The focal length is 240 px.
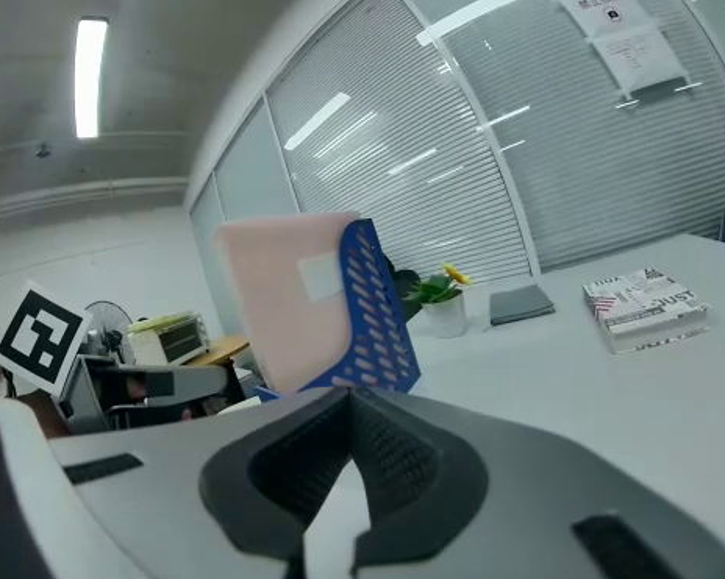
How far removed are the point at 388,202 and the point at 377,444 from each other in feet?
3.431

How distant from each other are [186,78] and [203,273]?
7.568 ft

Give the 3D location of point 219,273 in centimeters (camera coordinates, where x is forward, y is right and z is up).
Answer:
(238.4, -159.7, 15.7)

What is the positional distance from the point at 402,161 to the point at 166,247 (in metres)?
3.079

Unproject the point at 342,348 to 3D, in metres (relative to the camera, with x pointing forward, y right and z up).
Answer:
(0.313, -0.026, -0.080)

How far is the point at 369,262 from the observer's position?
1.244ft

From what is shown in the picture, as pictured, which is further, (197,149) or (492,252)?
(197,149)

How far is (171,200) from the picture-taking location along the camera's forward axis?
250.4 centimetres

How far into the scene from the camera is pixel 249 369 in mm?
2483

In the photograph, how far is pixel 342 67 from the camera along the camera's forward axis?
0.922m

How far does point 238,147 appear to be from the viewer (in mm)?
1604

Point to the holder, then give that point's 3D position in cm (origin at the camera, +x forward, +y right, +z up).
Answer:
(375, 311), at (36.8, 2.1, -3.4)

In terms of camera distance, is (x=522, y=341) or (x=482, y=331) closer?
(x=522, y=341)

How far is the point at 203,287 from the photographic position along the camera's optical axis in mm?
2751

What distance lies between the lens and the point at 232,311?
2.417 m

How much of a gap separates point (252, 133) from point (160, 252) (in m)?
2.085

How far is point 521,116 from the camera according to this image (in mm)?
630

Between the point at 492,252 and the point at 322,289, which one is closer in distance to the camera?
the point at 322,289

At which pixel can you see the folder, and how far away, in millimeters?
(285, 295), 273 millimeters
